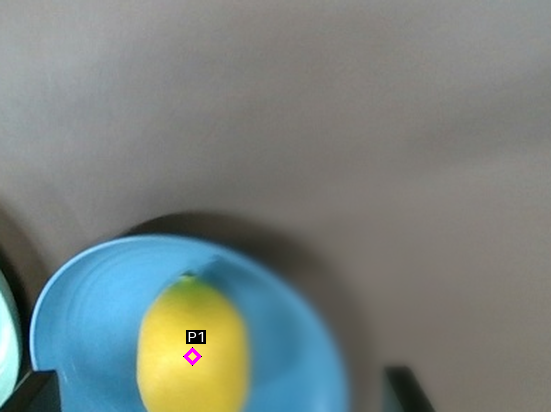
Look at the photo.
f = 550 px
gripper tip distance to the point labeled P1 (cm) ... 12.9
